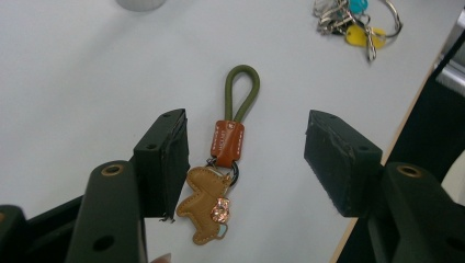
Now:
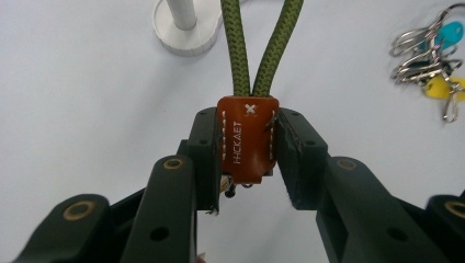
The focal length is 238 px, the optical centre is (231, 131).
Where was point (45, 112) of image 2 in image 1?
out of view
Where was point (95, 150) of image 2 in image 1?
[39, 77]
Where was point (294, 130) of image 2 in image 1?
on the gripper
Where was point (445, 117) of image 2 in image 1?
[369, 58]
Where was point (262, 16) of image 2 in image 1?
out of view
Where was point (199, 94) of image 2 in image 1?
[146, 37]
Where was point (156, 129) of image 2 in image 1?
[102, 62]
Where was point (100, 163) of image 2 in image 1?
[40, 89]
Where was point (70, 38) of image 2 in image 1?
out of view
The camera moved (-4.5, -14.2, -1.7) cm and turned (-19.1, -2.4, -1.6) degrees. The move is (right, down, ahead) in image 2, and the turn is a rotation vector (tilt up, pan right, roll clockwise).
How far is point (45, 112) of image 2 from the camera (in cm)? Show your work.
Same point in image 1: out of view, so can't triangulate
Estimated depth ≈ 21.3 cm
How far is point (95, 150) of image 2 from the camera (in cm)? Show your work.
Same point in image 1: (39, 77)
Lens distortion: small
With the camera's turn undone = (39, 77) rotated by (19.1, 2.4, 1.6) degrees = (31, -19)
Disparity in y = -19 - 150 = -169 px
Pixels from centre = -19 - 131 = -150 px
Depth = (focal length · move down - pixels from centre · move ahead) / disparity = (238 · (-14.2) - (-150) · (-1.7)) / (-169) = (-3379.6 - 255) / (-169) = -3634.6 / (-169) = 21.5 cm
